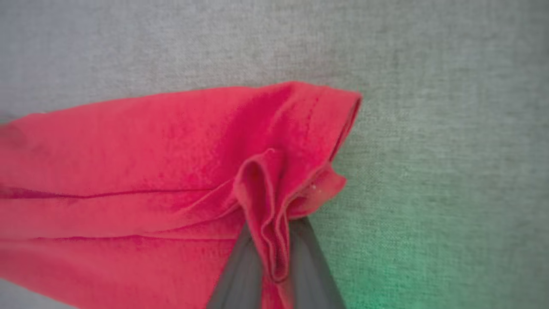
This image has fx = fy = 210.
Input: The spot at pixel 411,249 and the spot at pixel 225,13: which of them is farther from the lens?
Output: The spot at pixel 225,13 lies farther out.
Input: The spot at pixel 96,66 and the spot at pixel 383,208: which of them is farther from the lens?
Output: The spot at pixel 96,66 lies farther out.
Input: Let me know the depth of the spot at pixel 414,33.
Output: Maybe 85 mm.
